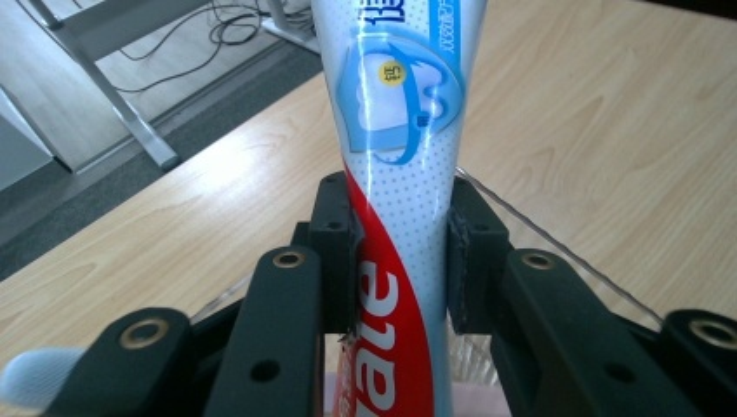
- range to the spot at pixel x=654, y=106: 27 centimetres
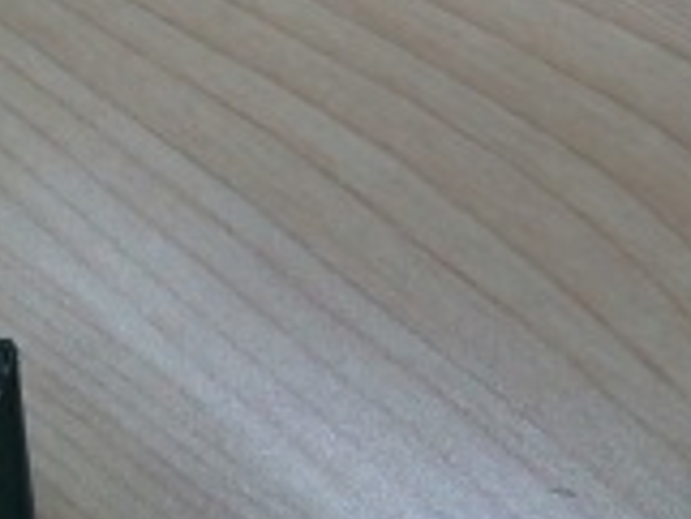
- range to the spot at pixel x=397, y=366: 11 centimetres
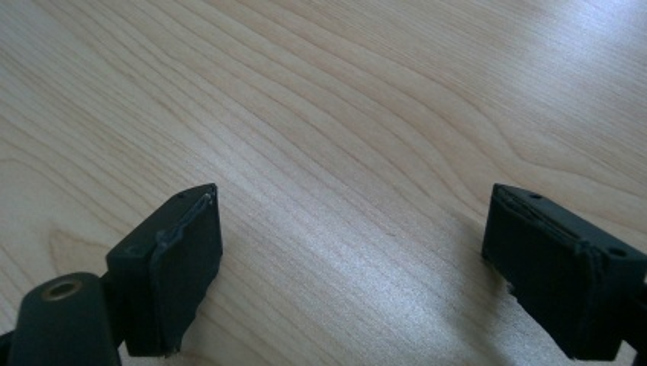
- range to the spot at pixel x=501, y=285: 10 centimetres
